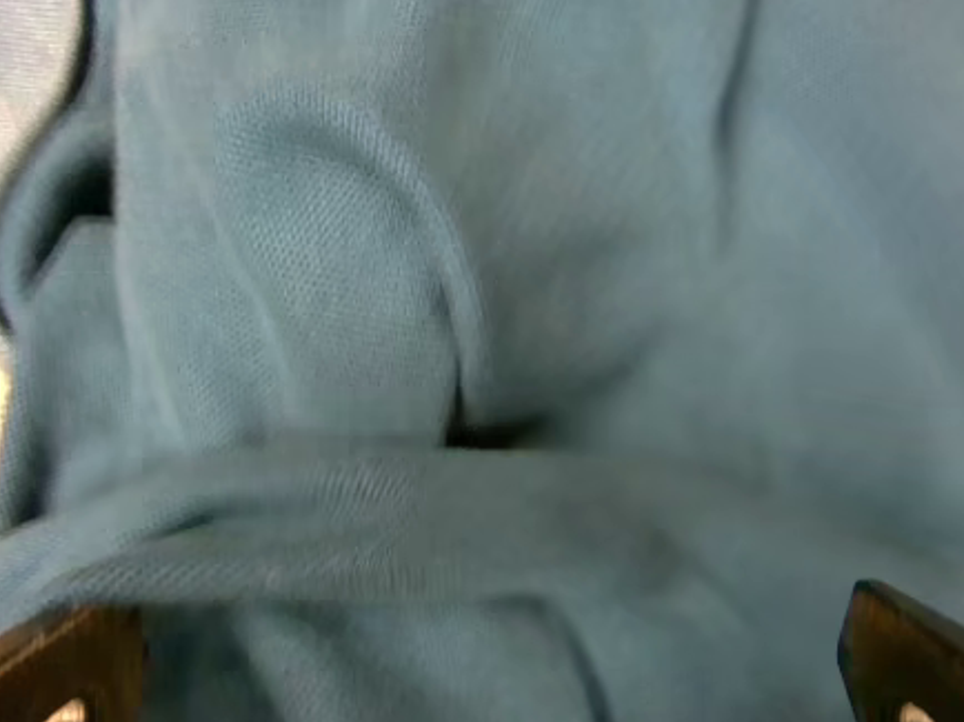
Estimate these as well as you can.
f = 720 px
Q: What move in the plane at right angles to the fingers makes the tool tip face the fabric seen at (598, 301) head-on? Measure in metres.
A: right: 0.024 meters, then up: 0.012 meters
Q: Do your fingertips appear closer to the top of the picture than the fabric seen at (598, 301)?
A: no
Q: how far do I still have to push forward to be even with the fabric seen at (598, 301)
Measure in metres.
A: about 0.084 meters
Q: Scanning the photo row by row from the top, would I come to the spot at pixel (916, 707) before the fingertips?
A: no
